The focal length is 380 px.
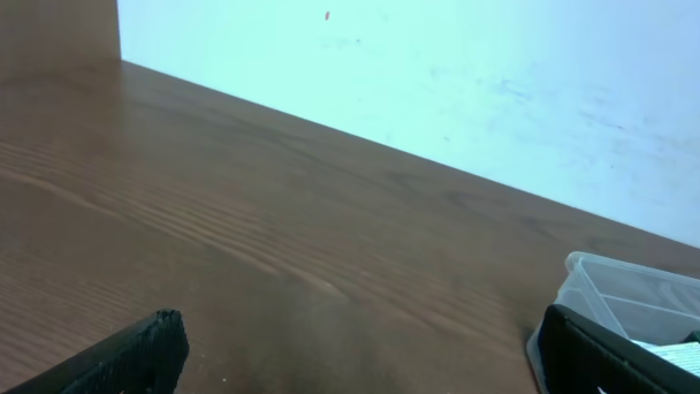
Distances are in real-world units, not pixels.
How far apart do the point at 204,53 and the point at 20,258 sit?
1.445 feet

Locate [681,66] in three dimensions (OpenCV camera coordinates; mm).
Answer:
(430, -170, 474)

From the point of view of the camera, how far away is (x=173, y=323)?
91mm

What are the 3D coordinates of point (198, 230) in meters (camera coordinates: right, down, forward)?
(-0.141, 0.032, 0.351)

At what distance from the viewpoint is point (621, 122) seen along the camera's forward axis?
521 millimetres

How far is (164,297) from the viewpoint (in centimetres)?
28.1

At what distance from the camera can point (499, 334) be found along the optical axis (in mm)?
333

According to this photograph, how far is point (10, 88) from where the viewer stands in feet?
1.610

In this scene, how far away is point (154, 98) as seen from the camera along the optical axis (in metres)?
0.570

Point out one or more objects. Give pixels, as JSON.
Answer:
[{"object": "container", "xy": [605, 281]}]

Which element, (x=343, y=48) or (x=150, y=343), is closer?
(x=150, y=343)

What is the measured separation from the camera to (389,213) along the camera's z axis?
458mm

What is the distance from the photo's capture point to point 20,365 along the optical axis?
22.0 centimetres

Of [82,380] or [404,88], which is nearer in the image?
[82,380]

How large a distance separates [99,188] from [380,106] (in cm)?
39.5

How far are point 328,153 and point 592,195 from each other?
1.377ft

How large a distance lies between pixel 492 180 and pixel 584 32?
0.792 feet

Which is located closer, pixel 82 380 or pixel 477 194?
pixel 82 380
